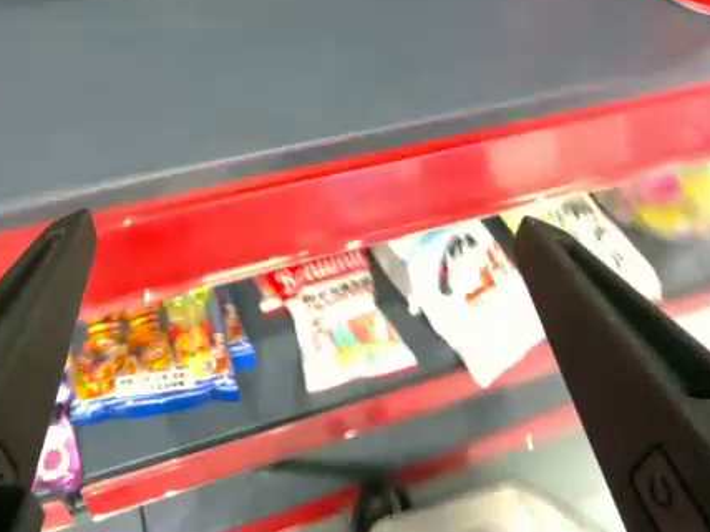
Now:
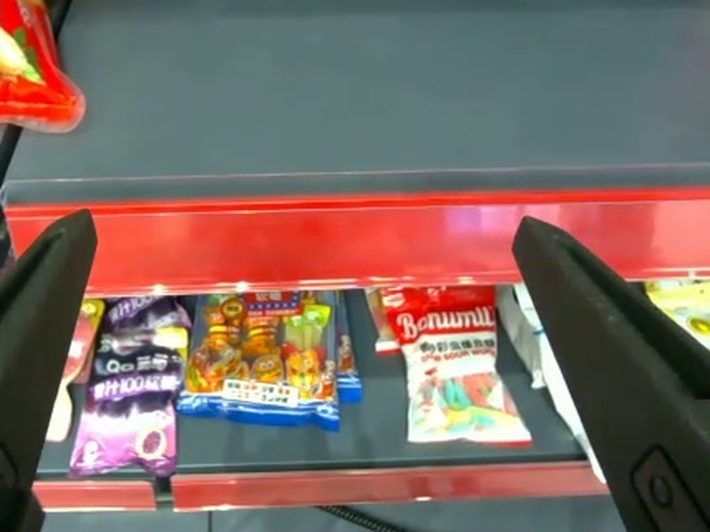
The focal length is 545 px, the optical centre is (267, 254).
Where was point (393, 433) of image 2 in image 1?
[294, 387]
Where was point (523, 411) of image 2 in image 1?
[406, 338]
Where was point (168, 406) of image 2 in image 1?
[63, 420]
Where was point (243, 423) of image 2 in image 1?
[143, 416]
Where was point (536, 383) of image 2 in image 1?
[412, 308]
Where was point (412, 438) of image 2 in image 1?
[311, 388]
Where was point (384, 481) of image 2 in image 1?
[293, 434]
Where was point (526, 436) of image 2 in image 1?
[412, 360]
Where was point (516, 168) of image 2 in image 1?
[334, 136]
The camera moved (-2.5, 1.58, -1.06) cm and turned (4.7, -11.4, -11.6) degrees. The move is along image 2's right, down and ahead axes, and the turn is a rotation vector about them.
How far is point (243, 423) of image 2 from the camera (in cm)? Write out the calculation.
Same point in image 1: (143, 416)
Lens distortion: small
With the camera's turn undone = (143, 416) rotated by (-4.7, 11.4, 11.6) degrees = (217, 442)
Shift in x = 217 - 243 = -26 px
Pixels from centre = 217 - 267 = -50 px
Depth = (focal length * move right - pixels from centre * move ahead) / shift = (545 * (-2.5) - (-50) * (-1.06)) / (-26) = (-1362.5 - 53) / (-26) = -1415.5 / (-26) = 54.4 cm
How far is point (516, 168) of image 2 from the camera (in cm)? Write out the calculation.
Same point in image 1: (334, 136)
Lens distortion: small
With the camera's turn undone = (334, 136) rotated by (-4.7, 11.4, 11.6) degrees = (465, 205)
Shift in x = 465 - 516 = -51 px
Pixels from centre = 465 - 267 = 198 px
Depth = (focal length * move right - pixels from centre * move ahead) / shift = (545 * (-2.5) - 198 * (-1.06)) / (-51) = (-1362.5 - (-209.88)) / (-51) = -1152.62 / (-51) = 22.6 cm
